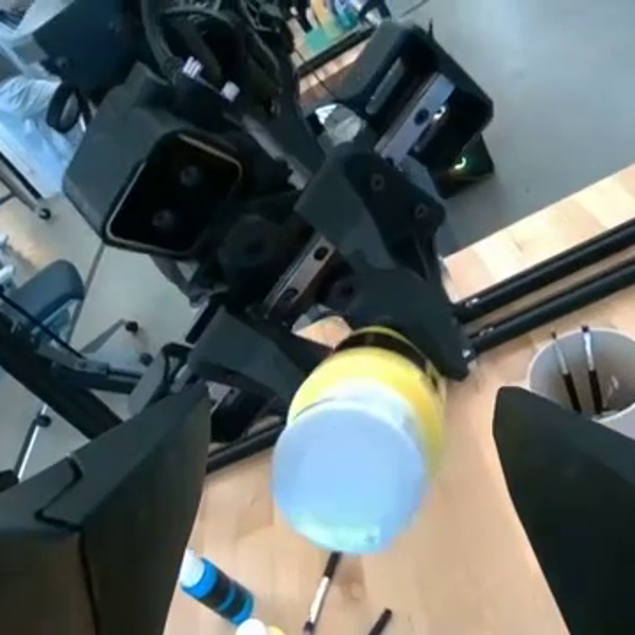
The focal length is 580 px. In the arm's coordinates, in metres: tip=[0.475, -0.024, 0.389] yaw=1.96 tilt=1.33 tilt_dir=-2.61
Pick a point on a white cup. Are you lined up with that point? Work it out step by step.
White cup: pixel (627, 367)
Where the gripper would land if it went straight down: (359, 410)
Gap right in the image ≈ 0.093 m
Gap up in the image ≈ 0.237 m
Image right, in the arm's axes = (cos(yaw), sin(yaw)) = (cos(1.96), sin(1.96)) = (-0.379, 0.925)
Image up, in the arm's axes = (-sin(yaw), cos(yaw)) = (-0.925, -0.379)
Move = gap right * image right + gap up * image up = 0.093 * (-0.379, 0.925) + 0.237 * (-0.925, -0.379) = (-0.254, -0.004) m
Goal = tip + move = (0.475, -0.024) + (-0.254, -0.004) = (0.221, -0.028) m
Distance to move = sqrt((-0.254)^2 + (-0.004)^2) = 0.254 m
Lined up (within 0.02 m)? 0.254 >= 0.02, so no
